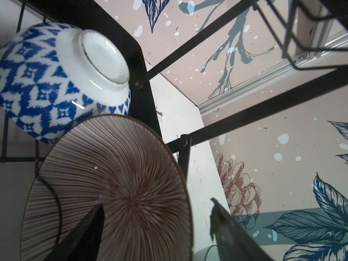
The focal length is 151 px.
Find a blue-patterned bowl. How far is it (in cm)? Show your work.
Location: (50, 86)
Opposite edges: (38, 23), (77, 122)
Apparent span = sqrt((77 - 38)^2 + (122 - 23)^2) = 106 px
Physical span: about 7.6 cm
Distance from the camera = focal length * physical span / apparent span = 151 * 7.6 / 106 = 10.8 cm
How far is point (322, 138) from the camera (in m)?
0.462
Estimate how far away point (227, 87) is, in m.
0.632
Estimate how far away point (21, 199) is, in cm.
11.3
